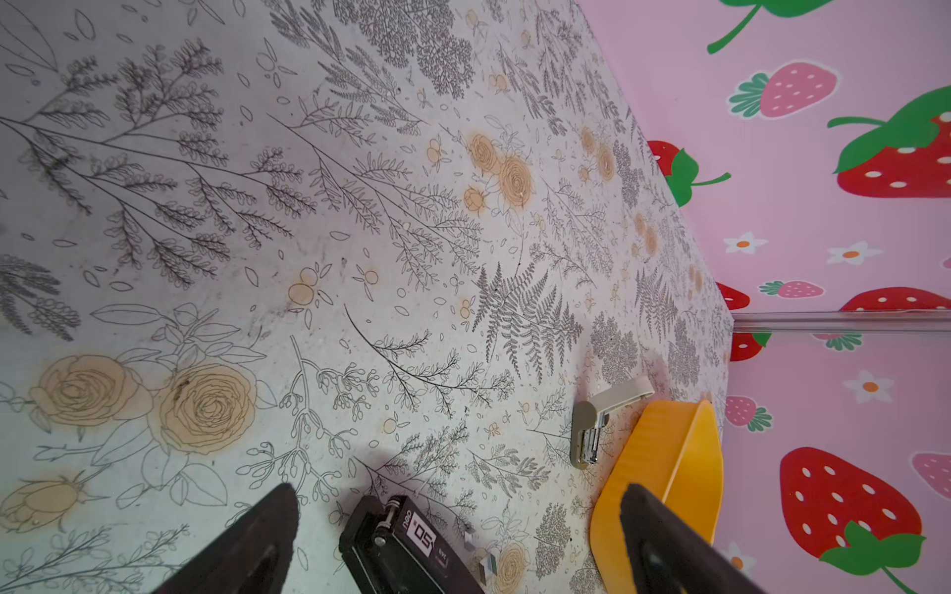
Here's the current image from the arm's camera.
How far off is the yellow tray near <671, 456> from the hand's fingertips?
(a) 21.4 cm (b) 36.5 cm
b
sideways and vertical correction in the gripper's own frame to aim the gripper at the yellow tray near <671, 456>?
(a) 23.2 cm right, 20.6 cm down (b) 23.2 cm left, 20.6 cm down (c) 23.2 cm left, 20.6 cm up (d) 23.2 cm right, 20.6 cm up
a
